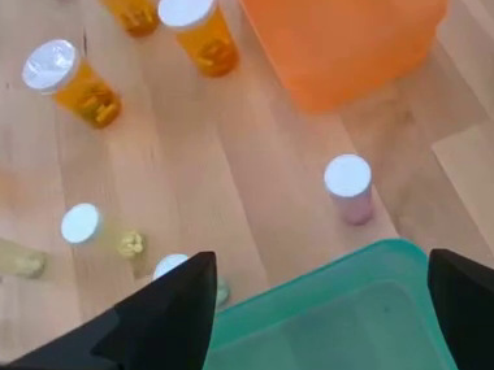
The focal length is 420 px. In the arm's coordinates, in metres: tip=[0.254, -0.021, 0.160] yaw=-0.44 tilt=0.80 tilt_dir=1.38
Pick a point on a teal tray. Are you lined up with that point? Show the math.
Teal tray: at (330, 360)
Spot straight below the gripper: (374, 333)
Error right in the image ≈ -0.028 m
Error up in the image ≈ -0.015 m
Image right, in the arm's axes = (cos(yaw), sin(yaw)) = (cos(-0.44), sin(-0.44)) = (0.905, -0.426)
Image up, in the arm's axes = (-sin(yaw), cos(yaw)) = (0.426, 0.905)
Move = error right × image right + error up × image up = -0.028 × (0.905, -0.426) + (-0.015) × (0.426, 0.905) = (-0.032, -0.002) m
Target = tip + move = (0.254, -0.021) + (-0.032, -0.002) = (0.222, -0.023) m
Length of the move = √((-0.032)² + (-0.002)²) = 0.032 m
Lined up (within 0.02 m)? 0.032 ≥ 0.02, so no
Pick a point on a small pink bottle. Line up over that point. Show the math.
Small pink bottle: at (347, 177)
Spot straight below the gripper: (374, 333)
Error right in the image ≈ -0.005 m
Error up in the image ≈ 0.079 m
Image right, in the arm's axes = (cos(yaw), sin(yaw)) = (cos(-0.44), sin(-0.44)) = (0.905, -0.426)
Image up, in the arm's axes = (-sin(yaw), cos(yaw)) = (0.426, 0.905)
Move = error right × image right + error up × image up = -0.005 × (0.905, -0.426) + 0.079 × (0.426, 0.905) = (0.029, 0.074) m
Target = tip + move = (0.254, -0.021) + (0.029, 0.074) = (0.283, 0.053) m
Length of the move = √(0.029² + 0.074²) = 0.079 m
Lined up before the move (within 0.02 m)? 0.079 ≥ 0.02, so no
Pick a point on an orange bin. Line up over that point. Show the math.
Orange bin: at (345, 17)
Spot straight below the gripper: (374, 333)
Error right in the image ≈ -0.006 m
Error up in the image ≈ 0.259 m
Image right, in the arm's axes = (cos(yaw), sin(yaw)) = (cos(-0.44), sin(-0.44)) = (0.905, -0.426)
Image up, in the arm's axes = (-sin(yaw), cos(yaw)) = (0.426, 0.905)
Move = error right × image right + error up × image up = -0.006 × (0.905, -0.426) + 0.259 × (0.426, 0.905) = (0.105, 0.237) m
Target = tip + move = (0.254, -0.021) + (0.105, 0.237) = (0.359, 0.216) m
Length of the move = √(0.105² + 0.237²) = 0.259 m
Lined up before the move (within 0.02 m)? 0.259 ≥ 0.02, so no
